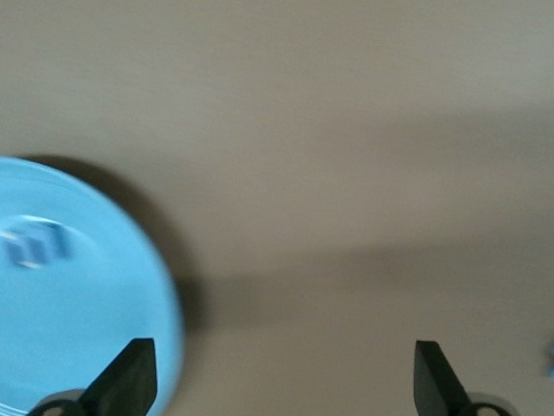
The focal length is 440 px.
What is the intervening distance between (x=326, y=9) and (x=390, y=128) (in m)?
0.076

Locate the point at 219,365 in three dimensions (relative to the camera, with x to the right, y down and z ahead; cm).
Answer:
(-3.7, 10.3, 29.5)

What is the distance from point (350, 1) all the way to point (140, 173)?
0.522 ft

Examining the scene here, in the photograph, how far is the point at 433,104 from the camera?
24.8 centimetres

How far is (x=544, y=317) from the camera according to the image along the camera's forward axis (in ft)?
0.874

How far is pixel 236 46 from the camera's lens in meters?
0.254

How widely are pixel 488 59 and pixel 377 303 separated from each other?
16.0 cm

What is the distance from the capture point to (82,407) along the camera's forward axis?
117 millimetres

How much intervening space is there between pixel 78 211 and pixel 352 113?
17.5 centimetres

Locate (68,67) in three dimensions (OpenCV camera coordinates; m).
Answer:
(-0.122, -0.083, 0.267)

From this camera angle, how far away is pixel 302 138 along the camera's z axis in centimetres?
26.0

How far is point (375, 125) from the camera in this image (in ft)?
0.835

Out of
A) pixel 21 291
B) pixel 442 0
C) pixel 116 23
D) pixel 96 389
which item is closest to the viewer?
pixel 96 389

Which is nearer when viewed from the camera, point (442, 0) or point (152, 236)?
point (442, 0)

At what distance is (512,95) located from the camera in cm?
24.2

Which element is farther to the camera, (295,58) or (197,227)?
(197,227)

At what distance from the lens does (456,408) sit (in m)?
0.111

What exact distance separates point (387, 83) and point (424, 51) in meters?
0.027

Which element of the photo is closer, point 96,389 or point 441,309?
point 96,389

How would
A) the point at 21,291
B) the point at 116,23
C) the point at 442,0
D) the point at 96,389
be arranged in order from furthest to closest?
the point at 21,291, the point at 116,23, the point at 442,0, the point at 96,389

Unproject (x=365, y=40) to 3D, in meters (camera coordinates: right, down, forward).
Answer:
(0.050, -0.095, 0.246)

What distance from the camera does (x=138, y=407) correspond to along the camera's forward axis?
14.1cm

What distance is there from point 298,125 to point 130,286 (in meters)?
0.144
